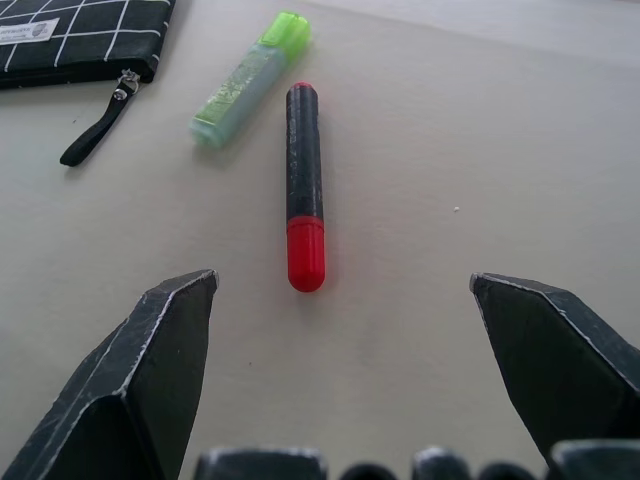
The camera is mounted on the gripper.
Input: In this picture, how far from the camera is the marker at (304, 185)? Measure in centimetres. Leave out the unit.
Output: 19.2
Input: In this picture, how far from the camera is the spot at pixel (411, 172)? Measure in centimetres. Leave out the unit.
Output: 20.2
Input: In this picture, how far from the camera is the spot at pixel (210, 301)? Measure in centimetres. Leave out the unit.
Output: 9.4
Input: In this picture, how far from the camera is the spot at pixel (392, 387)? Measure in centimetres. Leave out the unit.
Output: 15.1
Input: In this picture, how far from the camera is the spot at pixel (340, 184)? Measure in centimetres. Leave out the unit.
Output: 20.4
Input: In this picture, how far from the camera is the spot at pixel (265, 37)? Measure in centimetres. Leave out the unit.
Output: 25.3
